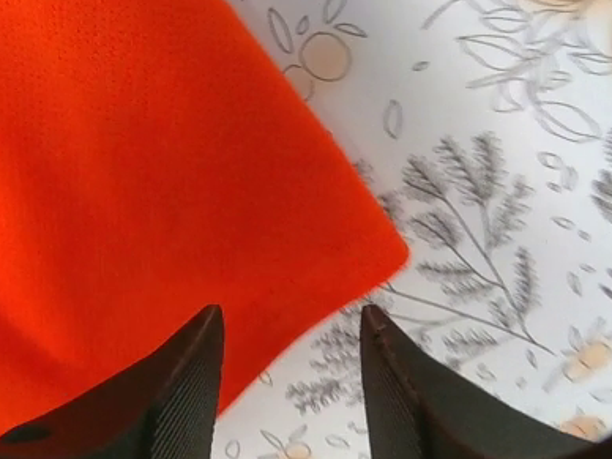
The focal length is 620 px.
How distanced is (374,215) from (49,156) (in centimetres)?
8.4

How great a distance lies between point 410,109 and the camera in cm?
16.0

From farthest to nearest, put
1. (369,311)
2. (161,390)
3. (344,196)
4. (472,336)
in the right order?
(472,336) → (344,196) → (369,311) → (161,390)

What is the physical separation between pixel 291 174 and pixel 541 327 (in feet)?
0.332

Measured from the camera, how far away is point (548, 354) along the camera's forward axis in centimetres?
20.7

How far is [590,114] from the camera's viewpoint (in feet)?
0.546

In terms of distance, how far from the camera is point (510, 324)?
19.9 cm

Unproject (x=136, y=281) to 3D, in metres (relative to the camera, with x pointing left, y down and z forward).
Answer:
(0.047, 0.014, 0.169)

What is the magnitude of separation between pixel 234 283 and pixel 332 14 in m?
0.075

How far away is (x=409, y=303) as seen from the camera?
0.625 ft

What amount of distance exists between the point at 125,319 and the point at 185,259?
25mm

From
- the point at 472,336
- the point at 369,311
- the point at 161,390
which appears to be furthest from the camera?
the point at 472,336

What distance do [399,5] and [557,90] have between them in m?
0.049

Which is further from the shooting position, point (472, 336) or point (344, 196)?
point (472, 336)

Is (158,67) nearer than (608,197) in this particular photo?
Yes

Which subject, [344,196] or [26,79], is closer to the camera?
[26,79]

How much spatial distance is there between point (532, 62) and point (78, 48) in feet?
0.362

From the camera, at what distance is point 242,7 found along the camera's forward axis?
143 millimetres

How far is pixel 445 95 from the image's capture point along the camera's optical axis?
159mm

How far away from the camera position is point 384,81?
156mm

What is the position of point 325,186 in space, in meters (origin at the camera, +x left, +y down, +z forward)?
(-0.005, -0.011, 0.162)

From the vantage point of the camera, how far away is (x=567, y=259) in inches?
7.44

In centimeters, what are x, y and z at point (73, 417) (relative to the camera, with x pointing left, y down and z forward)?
(3.0, 2.5, 8.0)
